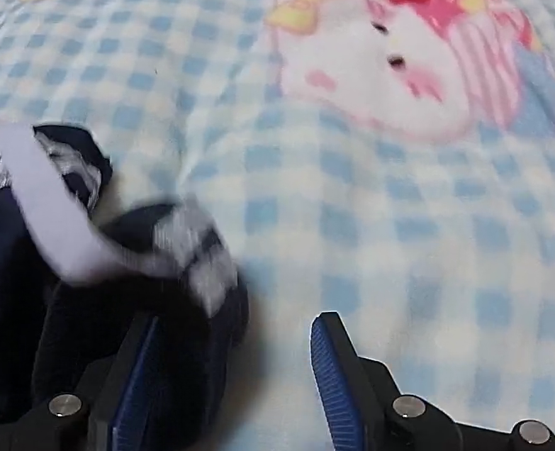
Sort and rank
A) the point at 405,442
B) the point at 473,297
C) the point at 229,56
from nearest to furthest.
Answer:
the point at 405,442 → the point at 473,297 → the point at 229,56

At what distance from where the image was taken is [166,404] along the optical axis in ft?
0.380

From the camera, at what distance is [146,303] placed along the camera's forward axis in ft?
0.356

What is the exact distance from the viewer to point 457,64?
0.229m

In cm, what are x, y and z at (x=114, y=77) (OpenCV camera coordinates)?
(-9.3, -8.6, 23.1)

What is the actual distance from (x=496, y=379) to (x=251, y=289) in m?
0.095

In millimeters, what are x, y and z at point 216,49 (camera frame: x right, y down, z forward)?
(-35, -106, 248)

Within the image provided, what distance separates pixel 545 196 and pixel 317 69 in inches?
5.30

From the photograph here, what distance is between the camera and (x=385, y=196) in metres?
0.173

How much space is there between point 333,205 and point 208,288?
70mm

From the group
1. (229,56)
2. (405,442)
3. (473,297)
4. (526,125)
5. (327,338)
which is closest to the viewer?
(405,442)

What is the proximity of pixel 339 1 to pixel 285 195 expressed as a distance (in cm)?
16.7

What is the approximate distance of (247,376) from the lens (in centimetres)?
13.5

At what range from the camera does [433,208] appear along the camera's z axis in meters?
0.168

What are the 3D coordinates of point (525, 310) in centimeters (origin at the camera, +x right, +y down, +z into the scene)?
(9.5, 3.3, 14.5)

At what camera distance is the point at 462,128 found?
208 mm

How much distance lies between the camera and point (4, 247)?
0.116 meters

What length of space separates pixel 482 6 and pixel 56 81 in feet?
0.929

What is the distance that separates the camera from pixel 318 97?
0.206m

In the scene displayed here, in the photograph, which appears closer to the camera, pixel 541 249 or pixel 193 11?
pixel 541 249

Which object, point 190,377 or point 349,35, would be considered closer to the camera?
point 190,377

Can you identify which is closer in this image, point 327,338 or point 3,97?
point 327,338

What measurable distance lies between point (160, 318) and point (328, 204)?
8.3cm
